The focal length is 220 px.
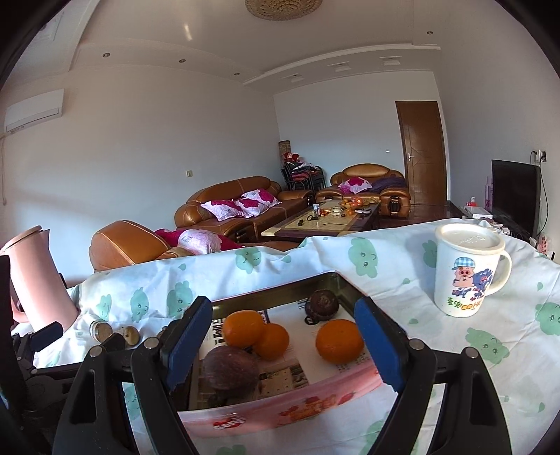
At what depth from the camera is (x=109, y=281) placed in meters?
0.313

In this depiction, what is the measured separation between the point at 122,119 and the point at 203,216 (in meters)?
1.652

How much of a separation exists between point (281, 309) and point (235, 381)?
135 millimetres

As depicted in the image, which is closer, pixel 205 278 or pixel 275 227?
pixel 205 278

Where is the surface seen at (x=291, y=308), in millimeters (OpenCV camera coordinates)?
(12, 87, 271)

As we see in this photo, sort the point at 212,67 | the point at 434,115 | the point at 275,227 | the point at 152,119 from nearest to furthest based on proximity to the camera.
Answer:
the point at 275,227, the point at 152,119, the point at 212,67, the point at 434,115

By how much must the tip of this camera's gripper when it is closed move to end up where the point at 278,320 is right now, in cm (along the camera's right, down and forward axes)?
(-0.6, 6.3, 12.7)

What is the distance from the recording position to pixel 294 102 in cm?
403.2

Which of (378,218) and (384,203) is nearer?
(378,218)

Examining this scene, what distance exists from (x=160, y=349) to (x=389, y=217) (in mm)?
3415

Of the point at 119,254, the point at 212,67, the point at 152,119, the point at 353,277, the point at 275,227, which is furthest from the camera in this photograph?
the point at 212,67

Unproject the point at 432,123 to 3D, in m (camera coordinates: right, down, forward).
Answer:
(2.898, -2.272, 2.936)

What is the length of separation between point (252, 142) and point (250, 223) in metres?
2.183

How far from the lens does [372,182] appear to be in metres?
3.426

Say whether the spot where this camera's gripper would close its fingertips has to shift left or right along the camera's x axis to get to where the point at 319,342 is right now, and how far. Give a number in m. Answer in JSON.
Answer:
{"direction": "right", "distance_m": 0.033}

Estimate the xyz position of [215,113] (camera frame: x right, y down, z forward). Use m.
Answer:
(-1.085, -2.059, 2.918)

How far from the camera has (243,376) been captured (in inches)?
5.73

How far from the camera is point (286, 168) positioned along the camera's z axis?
13.682ft

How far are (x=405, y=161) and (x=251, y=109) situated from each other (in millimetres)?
3174

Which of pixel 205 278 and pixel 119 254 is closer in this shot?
pixel 205 278

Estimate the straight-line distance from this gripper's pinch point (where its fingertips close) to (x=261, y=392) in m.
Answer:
0.109

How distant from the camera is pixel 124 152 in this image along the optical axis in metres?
1.811

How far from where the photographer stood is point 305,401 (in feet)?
0.396

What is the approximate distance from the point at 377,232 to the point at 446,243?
0.466 ft

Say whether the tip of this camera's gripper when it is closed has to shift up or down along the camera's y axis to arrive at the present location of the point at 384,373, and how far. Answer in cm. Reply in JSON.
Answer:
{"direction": "down", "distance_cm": 1.9}

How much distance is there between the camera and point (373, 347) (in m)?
0.084

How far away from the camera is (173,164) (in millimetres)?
2423
